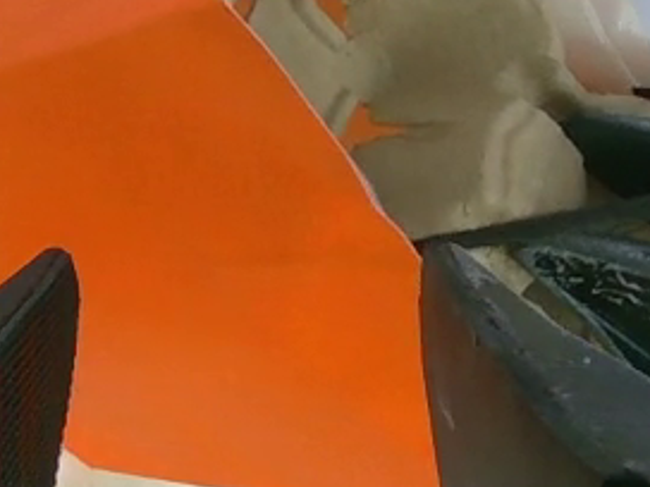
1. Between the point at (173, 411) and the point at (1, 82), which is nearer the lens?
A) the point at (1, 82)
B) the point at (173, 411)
A
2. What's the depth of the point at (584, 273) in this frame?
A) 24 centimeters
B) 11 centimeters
A
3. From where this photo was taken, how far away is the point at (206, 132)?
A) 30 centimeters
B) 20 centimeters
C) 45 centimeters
B
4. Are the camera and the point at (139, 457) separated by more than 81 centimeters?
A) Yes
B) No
B
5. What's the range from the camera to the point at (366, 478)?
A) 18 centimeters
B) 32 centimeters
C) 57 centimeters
B
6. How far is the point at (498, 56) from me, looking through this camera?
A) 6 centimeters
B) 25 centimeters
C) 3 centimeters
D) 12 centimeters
B
